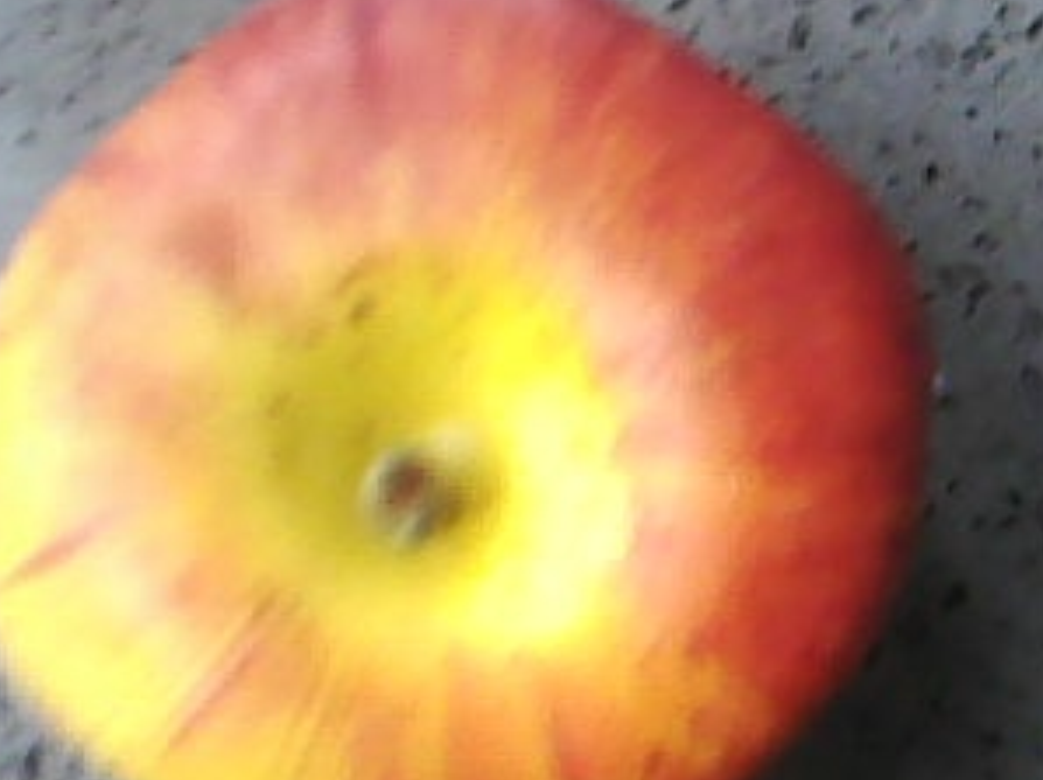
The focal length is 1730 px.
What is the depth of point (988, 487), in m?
0.18
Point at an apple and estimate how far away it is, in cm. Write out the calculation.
Position in the image: (449, 396)
Opposite edges: (109, 138), (777, 750)
Size in pixels = √((777 − 109)² + (750 − 138)²) = 906 px
Physical size ≈ 6.5 cm
Distance = focal length × physical size ÷ size in pixels = 1730 × 6.5 ÷ 906 = 12.4 cm
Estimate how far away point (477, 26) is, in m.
0.12
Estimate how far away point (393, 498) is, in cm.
12.3
